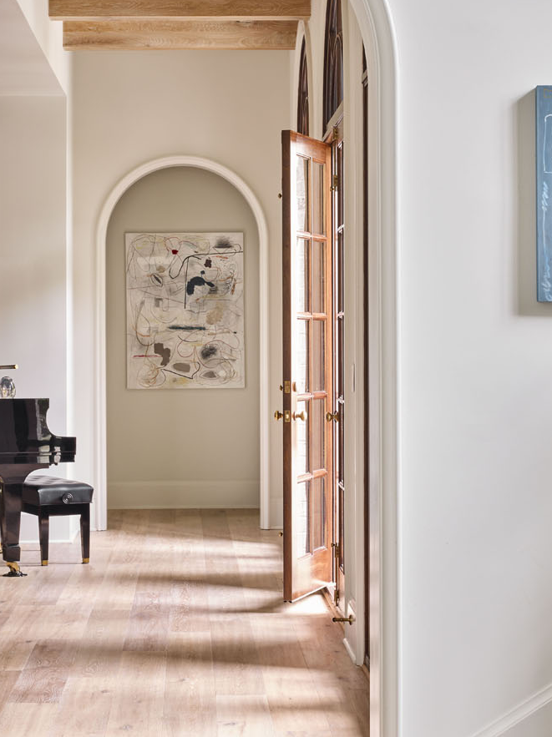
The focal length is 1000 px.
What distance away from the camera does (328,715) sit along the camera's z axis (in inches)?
144

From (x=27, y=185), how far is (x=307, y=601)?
329 centimetres

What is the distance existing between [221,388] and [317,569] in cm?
274

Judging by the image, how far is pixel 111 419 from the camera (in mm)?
7777

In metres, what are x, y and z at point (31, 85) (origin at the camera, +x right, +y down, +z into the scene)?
(-1.56, -1.81, 6.31)

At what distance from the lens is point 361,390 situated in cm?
411

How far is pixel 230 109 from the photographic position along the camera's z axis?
7.26m

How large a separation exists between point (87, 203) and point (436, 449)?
4.93m

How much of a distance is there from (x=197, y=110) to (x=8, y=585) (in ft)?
11.9

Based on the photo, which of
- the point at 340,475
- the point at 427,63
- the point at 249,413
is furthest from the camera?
the point at 249,413

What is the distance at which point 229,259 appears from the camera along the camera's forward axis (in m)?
7.70

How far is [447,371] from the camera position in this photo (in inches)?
108

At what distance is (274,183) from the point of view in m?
7.21

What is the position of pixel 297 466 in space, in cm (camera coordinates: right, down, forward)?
(11, 49, 501)

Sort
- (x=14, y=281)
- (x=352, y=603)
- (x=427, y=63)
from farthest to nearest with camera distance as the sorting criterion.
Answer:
1. (x=14, y=281)
2. (x=352, y=603)
3. (x=427, y=63)

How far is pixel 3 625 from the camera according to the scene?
4.81 m

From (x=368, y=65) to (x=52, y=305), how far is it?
4.24m

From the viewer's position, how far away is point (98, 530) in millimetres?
6982

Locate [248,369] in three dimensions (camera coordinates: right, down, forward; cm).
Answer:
(-21, 0, 776)

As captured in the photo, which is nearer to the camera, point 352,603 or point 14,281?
point 352,603

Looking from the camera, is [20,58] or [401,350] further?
[20,58]

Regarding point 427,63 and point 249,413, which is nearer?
point 427,63

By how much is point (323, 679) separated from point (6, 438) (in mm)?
2638
